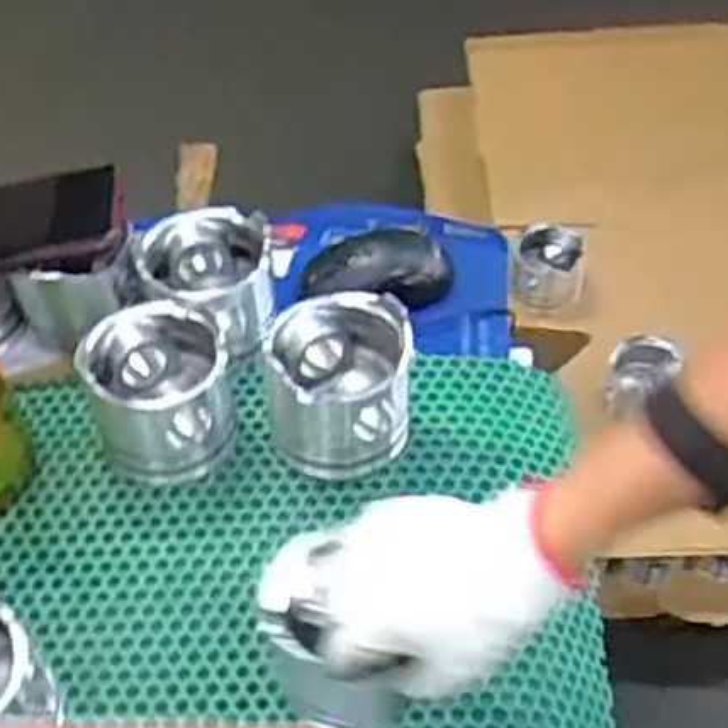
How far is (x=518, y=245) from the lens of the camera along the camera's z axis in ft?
5.35

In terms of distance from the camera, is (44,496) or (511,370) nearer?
(44,496)

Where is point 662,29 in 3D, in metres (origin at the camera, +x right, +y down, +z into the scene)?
(0.485, -0.539, 1.997)

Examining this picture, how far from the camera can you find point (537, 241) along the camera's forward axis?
163.0 cm

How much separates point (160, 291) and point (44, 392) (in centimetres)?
11.7

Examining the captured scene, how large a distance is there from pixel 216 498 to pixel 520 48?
1436 mm

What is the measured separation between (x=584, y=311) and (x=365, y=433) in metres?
1.02

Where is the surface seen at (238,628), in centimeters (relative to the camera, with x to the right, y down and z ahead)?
(-7.6, 16.1, 68.5)

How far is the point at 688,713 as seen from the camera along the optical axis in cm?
147.6

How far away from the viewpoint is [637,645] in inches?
60.85

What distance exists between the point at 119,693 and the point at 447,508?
0.23 m

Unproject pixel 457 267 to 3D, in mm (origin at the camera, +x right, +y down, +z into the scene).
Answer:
(69, -71, 887)

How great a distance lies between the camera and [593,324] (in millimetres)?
1689

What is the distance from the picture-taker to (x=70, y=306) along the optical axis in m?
0.80

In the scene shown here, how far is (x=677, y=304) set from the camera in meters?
1.85

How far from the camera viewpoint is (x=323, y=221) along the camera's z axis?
3.052 feet

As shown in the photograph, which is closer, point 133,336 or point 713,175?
point 133,336

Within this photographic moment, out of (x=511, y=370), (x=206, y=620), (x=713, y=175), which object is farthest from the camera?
(x=713, y=175)

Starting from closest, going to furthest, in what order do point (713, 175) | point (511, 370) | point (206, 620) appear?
1. point (206, 620)
2. point (511, 370)
3. point (713, 175)

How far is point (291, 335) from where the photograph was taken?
751mm

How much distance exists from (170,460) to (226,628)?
0.12 m

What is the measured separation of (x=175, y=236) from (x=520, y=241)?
0.89 metres
